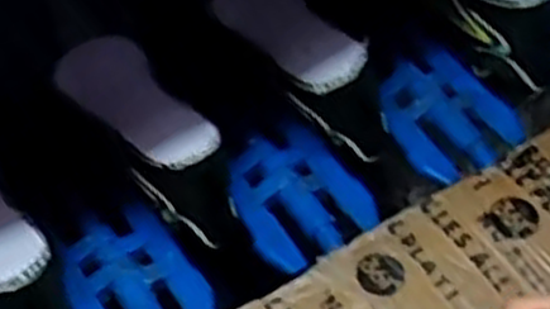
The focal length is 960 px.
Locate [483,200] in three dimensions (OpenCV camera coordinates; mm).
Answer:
(147, 32, 671)

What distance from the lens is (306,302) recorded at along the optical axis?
2.078 feet

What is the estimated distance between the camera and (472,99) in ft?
2.496

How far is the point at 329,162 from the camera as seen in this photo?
73.1 centimetres

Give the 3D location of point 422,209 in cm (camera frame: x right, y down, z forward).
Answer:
(10.3, 3.8, 66.7)

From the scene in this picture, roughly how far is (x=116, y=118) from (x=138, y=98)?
0.077 ft

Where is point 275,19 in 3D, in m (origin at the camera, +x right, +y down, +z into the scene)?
(0.000, -0.103, 0.741)

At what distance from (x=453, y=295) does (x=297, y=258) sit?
119mm

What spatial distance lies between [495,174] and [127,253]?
272 millimetres

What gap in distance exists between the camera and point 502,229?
0.660 meters

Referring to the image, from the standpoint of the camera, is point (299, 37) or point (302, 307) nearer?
point (302, 307)

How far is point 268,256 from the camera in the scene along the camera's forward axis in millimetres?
692

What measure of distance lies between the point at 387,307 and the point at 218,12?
28.3 cm

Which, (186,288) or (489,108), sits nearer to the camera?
(186,288)

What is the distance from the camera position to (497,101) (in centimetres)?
75.5

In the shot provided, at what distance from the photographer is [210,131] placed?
25.60 inches

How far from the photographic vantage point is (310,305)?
0.630 meters

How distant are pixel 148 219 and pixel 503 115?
0.946ft

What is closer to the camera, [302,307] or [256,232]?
[302,307]

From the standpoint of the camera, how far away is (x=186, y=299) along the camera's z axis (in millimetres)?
675

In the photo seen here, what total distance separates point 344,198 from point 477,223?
106 millimetres
